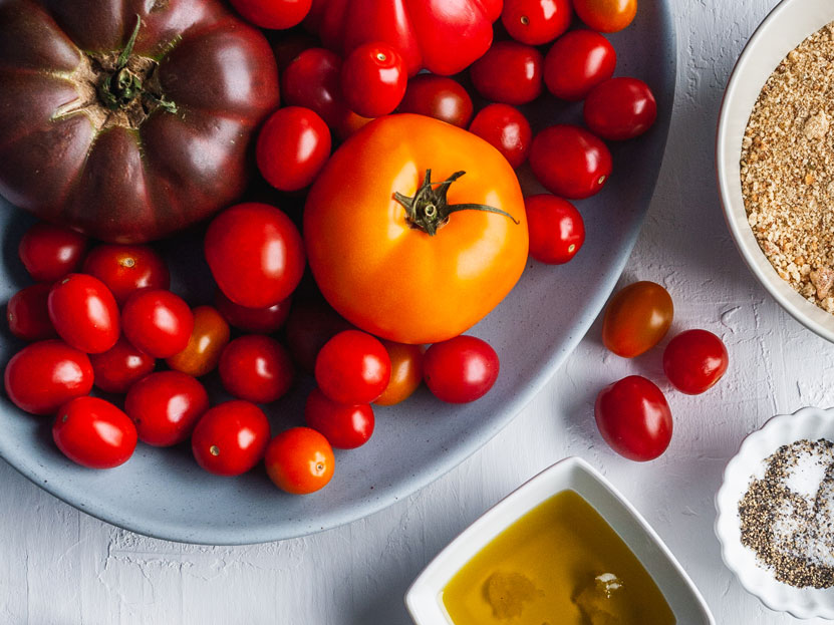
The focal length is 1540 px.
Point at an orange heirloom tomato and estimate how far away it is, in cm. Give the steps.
Position in the image: (417, 230)
Opposite edges: (411, 344), (420, 116)
Apparent size = √((420 − 411)² + (344 − 116)²) = 228 px
Real size ≈ 7.5 cm
Depth = focal length × real size ÷ apparent size = 1540 × 7.5 ÷ 228 = 50.7 cm
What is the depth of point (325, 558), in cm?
57.0
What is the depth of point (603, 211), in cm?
55.6
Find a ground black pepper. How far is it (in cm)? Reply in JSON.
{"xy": [816, 514], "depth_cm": 56.2}
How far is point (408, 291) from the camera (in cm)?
50.7
